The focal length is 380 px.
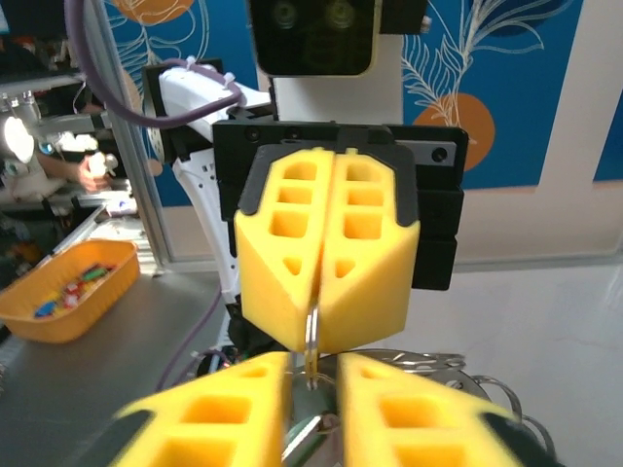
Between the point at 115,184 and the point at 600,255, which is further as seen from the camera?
the point at 115,184

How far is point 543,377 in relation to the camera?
52.7 centimetres

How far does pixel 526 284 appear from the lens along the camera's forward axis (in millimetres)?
702

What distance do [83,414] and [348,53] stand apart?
1.949 feet

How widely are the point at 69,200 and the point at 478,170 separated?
1126 mm

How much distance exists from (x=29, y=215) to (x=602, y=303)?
146.1 centimetres

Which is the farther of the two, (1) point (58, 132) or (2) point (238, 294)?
(1) point (58, 132)

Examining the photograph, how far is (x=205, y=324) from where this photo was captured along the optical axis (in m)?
0.663

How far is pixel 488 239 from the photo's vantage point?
2.738ft

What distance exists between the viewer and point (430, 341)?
1.965 feet

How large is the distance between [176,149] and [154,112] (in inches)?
1.88

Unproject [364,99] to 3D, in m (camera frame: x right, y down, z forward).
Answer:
(0.022, -0.055, 0.156)

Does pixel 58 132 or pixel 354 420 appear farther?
pixel 58 132

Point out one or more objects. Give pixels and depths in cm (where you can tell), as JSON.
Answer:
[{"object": "orange basket", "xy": [58, 287], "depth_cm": 75.2}, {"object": "keyring", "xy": [311, 341]}]

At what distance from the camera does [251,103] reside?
31.4 centimetres

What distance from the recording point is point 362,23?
0.405 ft

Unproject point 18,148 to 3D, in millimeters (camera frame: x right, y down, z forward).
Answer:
(-704, -206, 915)

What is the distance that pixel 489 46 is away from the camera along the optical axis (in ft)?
2.078
